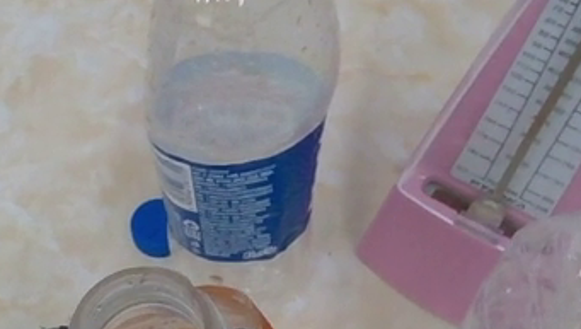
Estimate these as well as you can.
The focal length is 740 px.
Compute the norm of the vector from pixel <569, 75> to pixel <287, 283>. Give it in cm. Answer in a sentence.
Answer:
The real-world distance between pixel <569, 75> and pixel <287, 283> is approximately 16.9 centimetres.
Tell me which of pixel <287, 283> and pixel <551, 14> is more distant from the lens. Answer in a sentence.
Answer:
Between pixel <287, 283> and pixel <551, 14>, the one lying at greater depth is pixel <287, 283>.
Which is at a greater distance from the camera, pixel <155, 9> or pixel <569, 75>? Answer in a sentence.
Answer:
Of the two, pixel <155, 9> and pixel <569, 75>, the farther is pixel <569, 75>.
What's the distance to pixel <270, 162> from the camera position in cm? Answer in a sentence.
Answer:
Pixel <270, 162> is at a depth of 25.3 centimetres.
